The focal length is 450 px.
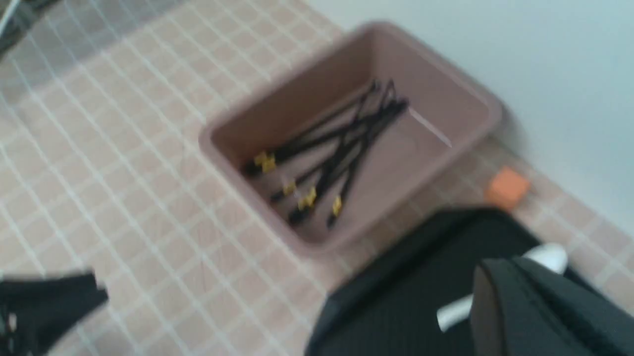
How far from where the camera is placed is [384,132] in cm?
63.5

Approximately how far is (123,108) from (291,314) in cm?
41.5

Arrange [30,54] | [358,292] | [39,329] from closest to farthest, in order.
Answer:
1. [39,329]
2. [358,292]
3. [30,54]

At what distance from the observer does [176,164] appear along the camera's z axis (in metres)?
0.637

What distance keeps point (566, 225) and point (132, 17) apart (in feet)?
2.456

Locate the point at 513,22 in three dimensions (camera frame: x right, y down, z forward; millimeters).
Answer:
(204, -179, 493)

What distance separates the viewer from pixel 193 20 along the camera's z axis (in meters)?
0.763

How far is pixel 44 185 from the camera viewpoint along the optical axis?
640mm

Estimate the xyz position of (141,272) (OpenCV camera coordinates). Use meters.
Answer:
(-0.234, 0.109, 0.571)

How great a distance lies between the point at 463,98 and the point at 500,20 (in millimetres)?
99

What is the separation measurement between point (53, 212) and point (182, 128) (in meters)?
0.207

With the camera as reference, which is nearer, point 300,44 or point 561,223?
point 561,223

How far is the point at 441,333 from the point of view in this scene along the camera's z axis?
485 mm

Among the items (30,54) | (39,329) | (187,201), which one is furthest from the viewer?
(30,54)

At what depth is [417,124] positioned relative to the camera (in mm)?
638

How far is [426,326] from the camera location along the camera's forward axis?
49.0cm

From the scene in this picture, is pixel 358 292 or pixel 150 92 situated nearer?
pixel 358 292

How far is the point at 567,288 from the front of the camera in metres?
0.095

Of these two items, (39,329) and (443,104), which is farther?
(443,104)

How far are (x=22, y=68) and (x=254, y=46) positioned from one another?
39.3 centimetres

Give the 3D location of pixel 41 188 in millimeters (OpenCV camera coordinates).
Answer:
(-404, 3, 639)

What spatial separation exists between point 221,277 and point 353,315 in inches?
6.97

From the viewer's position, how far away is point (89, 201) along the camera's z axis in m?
0.622
